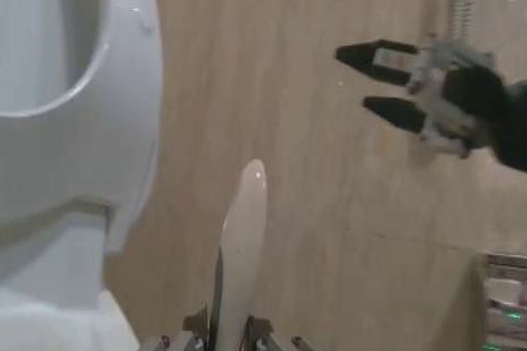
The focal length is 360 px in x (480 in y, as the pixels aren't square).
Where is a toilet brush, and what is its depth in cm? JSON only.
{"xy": [234, 265], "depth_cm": 17.6}
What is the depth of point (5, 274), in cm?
32.3
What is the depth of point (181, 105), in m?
0.738
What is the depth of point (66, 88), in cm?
36.4
